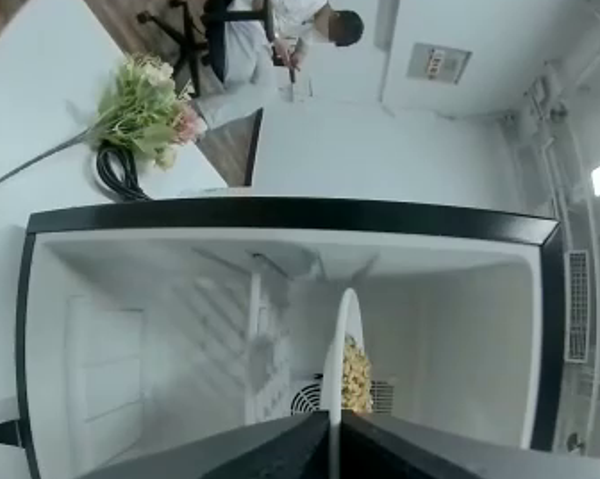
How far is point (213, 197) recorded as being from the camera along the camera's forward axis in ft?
0.576

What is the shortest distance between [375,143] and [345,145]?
31.6cm

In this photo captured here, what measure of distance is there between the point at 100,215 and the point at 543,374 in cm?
33.2

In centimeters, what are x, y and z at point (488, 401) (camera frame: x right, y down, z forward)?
(14.4, 12.0, 15.3)

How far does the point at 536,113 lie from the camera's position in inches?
81.18

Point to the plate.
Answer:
[343, 349]

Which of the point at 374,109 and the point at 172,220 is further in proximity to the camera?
the point at 374,109

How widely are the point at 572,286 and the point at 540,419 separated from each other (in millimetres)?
2256

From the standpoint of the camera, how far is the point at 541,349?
0.122 metres

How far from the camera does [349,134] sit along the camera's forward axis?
2.783 m

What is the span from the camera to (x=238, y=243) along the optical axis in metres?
0.177

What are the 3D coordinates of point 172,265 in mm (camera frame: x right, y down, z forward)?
(-127, 23, 256)

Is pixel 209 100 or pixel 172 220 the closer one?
pixel 172 220

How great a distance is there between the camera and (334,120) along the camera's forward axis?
2847mm

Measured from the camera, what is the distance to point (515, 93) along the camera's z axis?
7.275ft

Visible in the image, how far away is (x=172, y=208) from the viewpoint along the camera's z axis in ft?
0.582

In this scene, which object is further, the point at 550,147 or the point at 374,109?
the point at 374,109

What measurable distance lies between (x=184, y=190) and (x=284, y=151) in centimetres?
245.8
